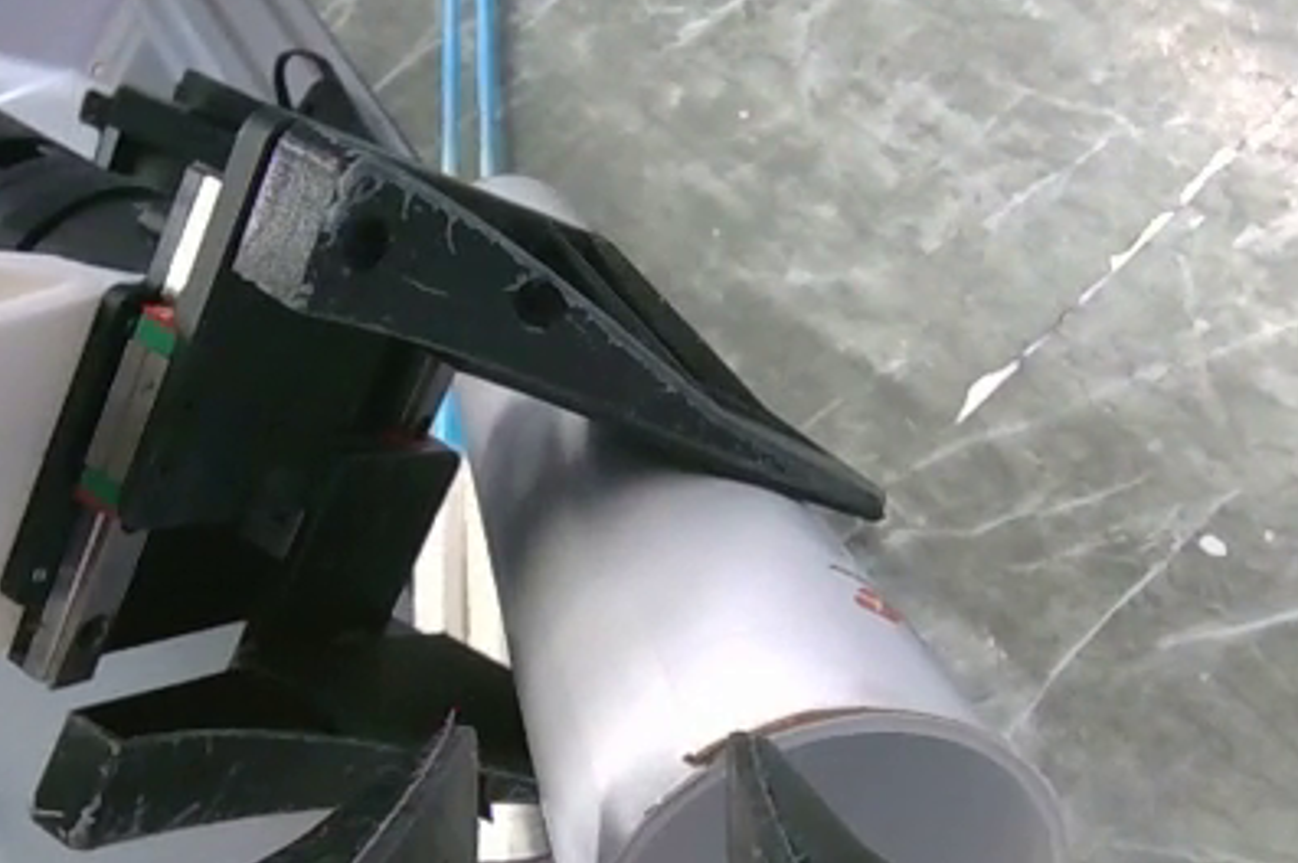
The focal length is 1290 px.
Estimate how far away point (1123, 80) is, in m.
0.394
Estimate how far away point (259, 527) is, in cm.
22.6
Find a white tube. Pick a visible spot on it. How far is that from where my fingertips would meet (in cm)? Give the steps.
Where the fingertips would meet: pixel (596, 760), depth ≈ 14.9 cm
White tube: pixel (688, 609), depth ≈ 18.7 cm
Forward = object depth - fingertip depth = 18.7 - 14.9 = 3.8 cm
Right of the fingertips ≈ 1.2 cm
Down from the fingertips ≈ -1.7 cm
Total distance = √(forward² + right² + down²) = √(3.8² + 1.2² + (-1.7)²) = 4.3 cm
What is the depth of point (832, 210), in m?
0.453
